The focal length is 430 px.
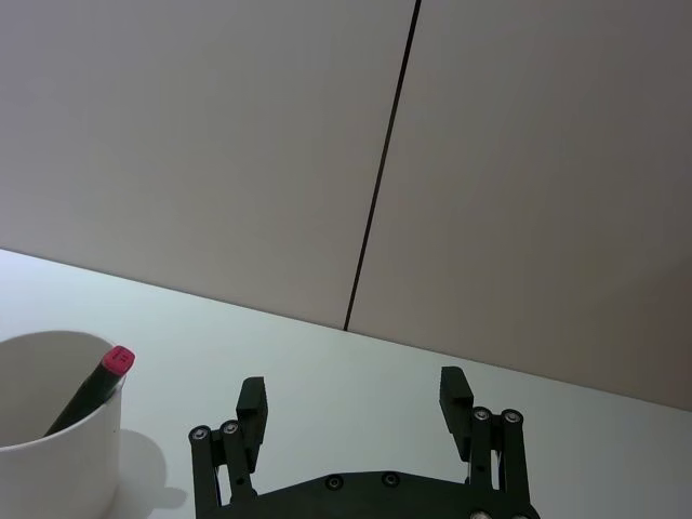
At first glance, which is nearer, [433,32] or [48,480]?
[48,480]

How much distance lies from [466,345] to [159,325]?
12.87 inches

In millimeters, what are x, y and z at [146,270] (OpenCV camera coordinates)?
(-228, 13, 492)

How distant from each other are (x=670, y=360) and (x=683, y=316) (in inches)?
2.18

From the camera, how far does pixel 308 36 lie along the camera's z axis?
13.74 inches

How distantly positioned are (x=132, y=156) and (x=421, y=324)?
13.64 inches

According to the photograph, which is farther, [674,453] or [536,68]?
[674,453]

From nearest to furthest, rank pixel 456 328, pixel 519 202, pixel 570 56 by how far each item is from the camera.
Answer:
pixel 570 56 < pixel 519 202 < pixel 456 328

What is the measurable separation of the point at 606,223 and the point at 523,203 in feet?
0.23

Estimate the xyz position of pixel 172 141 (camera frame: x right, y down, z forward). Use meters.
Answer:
(-0.167, -0.116, 0.414)

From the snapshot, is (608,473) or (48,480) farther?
(608,473)

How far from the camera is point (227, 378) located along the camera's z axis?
40.1 cm

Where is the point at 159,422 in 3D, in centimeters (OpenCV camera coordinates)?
(-15.2, 13.4, 35.0)

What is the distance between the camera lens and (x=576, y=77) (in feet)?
1.05

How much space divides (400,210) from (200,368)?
24.3 cm

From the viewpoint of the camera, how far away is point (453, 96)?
34.6cm

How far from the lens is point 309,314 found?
0.48 meters

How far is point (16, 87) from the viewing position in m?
0.42

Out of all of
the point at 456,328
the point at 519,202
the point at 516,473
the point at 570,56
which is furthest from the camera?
the point at 456,328

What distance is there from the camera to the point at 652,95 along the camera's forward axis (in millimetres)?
313

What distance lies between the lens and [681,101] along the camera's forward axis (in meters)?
0.31

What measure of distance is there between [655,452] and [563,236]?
0.24 m

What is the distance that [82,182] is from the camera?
0.45 m
